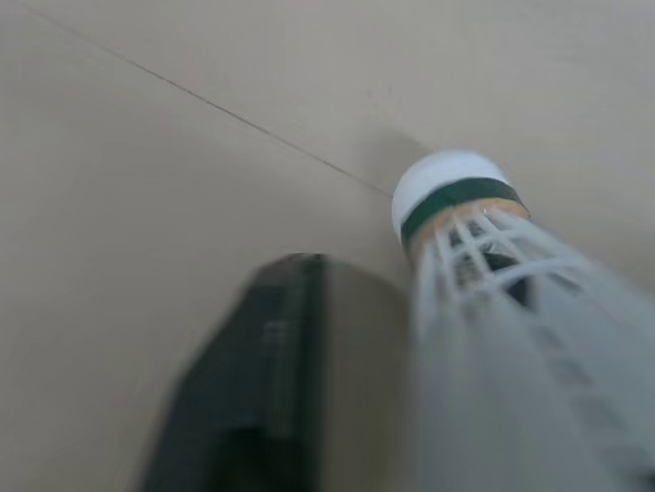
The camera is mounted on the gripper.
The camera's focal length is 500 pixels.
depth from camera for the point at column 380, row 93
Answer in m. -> Approximately 0.125 metres
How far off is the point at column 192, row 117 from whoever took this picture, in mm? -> Approximately 115 millimetres
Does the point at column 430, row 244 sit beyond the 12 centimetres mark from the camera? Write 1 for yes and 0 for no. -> 0
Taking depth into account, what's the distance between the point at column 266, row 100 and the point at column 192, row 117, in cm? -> Approximately 1.7 centimetres
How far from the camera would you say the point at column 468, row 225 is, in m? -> Approximately 0.087 metres
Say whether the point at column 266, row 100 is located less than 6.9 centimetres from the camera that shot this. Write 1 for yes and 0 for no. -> 0
